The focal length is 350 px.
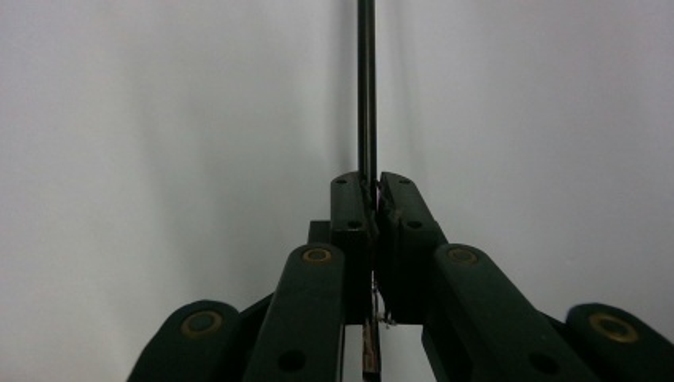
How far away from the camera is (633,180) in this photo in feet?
0.444

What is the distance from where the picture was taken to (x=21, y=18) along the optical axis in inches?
6.27

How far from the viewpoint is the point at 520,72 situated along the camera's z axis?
13.7 centimetres

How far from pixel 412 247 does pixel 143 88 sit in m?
0.143

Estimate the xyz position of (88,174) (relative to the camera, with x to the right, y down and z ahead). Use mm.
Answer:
(-117, -8, 161)

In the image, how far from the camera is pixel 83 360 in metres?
0.169

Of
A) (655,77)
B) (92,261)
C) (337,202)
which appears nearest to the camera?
(337,202)

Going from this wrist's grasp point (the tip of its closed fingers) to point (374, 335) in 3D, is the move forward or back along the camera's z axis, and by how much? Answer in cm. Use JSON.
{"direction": "back", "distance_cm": 2.5}

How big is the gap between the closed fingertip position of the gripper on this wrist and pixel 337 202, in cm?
2.6

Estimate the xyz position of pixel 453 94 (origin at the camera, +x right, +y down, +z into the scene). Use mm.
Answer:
(48, -39, 140)

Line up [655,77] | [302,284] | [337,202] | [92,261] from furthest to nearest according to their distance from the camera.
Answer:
[92,261] → [655,77] → [337,202] → [302,284]

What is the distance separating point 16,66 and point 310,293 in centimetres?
19.3

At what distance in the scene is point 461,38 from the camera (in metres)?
0.139

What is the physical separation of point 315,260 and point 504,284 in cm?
3.6

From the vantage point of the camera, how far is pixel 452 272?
67 millimetres

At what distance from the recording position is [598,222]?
5.42 inches

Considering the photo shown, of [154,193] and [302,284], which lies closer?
[302,284]

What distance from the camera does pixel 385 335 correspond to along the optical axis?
0.494 ft

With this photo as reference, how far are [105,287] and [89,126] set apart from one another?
7.7cm

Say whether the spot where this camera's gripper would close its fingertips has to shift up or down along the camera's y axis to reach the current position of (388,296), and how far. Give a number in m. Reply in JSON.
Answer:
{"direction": "down", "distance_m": 0.018}

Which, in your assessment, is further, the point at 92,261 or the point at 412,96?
the point at 92,261

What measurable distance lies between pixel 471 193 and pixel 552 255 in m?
0.042

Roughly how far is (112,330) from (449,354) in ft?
0.556

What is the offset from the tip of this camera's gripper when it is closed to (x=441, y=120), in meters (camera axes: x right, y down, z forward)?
(0.033, -0.037, 0.028)

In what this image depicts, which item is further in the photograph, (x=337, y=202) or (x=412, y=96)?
(x=412, y=96)

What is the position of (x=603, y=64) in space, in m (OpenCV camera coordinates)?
(0.104, -0.049, 0.133)

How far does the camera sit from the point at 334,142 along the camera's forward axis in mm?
147
